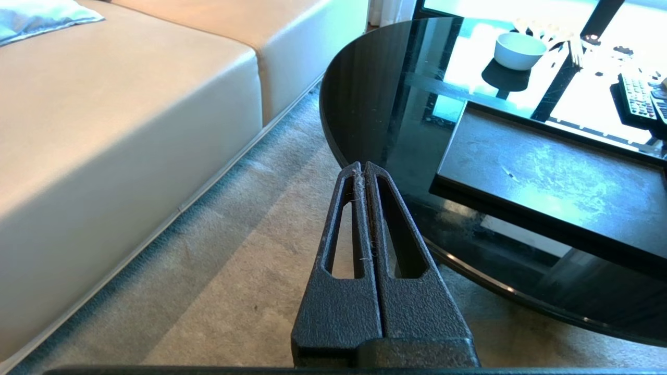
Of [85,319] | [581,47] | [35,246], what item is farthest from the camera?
[581,47]

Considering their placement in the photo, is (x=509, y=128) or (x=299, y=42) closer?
(x=509, y=128)

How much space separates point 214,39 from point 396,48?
1.560ft

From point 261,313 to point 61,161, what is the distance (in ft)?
1.70

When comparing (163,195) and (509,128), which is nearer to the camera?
(509,128)

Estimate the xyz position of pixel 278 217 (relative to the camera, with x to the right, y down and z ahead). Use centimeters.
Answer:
(-16.6, 6.5, 103.7)

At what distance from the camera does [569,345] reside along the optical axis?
0.82 meters

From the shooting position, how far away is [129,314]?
0.81 metres

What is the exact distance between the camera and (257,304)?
849mm

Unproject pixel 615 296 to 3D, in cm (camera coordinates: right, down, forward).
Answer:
(35.8, 12.6, 43.0)

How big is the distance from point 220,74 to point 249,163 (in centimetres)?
41.9

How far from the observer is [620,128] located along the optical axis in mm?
679

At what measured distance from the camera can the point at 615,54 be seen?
90.6 cm

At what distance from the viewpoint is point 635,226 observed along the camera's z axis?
0.50 metres

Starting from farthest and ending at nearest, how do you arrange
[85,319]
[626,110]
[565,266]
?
1. [85,319]
2. [626,110]
3. [565,266]

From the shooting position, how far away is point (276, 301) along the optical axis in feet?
2.81

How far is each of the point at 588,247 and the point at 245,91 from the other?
829 millimetres

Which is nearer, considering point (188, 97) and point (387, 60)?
point (188, 97)

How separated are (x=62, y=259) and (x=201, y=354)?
1.134 ft

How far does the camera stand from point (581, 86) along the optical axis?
791 millimetres

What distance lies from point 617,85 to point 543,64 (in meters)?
0.17

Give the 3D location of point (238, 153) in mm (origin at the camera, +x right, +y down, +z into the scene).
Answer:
(-285, -128, 1033)

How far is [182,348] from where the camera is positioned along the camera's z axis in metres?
0.77
